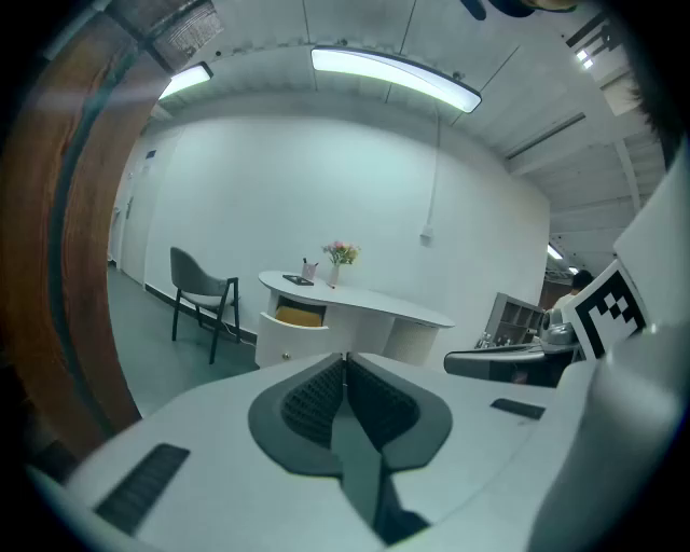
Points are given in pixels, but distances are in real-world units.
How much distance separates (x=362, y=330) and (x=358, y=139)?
69.49 inches

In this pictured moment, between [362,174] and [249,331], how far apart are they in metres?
1.789

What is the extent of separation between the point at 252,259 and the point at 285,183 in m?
0.736

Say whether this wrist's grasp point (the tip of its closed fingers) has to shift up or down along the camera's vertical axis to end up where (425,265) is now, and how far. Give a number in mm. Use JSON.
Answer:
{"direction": "up", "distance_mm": 115}

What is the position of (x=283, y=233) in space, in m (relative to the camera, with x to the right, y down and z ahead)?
(-0.512, -0.339, 1.337)

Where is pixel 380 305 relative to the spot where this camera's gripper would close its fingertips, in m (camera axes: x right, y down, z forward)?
(0.207, 0.136, 0.803)

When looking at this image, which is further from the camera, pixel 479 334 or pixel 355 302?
pixel 479 334

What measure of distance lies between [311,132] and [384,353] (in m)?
2.030

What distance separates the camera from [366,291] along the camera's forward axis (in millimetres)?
1268

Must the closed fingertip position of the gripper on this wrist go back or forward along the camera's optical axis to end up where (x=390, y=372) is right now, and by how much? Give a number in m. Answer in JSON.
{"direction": "back", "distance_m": 0.033}

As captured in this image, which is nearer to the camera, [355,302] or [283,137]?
[355,302]

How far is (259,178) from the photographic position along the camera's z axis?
4.273 feet

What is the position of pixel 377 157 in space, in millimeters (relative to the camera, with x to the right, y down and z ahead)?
(322, -1049, 1293)

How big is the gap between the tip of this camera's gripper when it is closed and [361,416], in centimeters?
4.6

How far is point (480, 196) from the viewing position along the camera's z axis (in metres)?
1.314

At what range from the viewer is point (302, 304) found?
89.4 centimetres

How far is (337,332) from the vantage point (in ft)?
4.534

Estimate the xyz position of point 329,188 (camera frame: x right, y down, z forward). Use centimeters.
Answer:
(-11.3, -73.0, 131.1)

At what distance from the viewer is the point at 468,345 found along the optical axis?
55.70 inches

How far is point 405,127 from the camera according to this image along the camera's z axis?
126.8cm

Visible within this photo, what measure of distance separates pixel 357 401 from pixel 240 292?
5.259 feet

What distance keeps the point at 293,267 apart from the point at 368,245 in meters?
0.658

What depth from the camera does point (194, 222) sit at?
4.357ft

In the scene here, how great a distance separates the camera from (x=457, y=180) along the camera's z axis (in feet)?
4.278
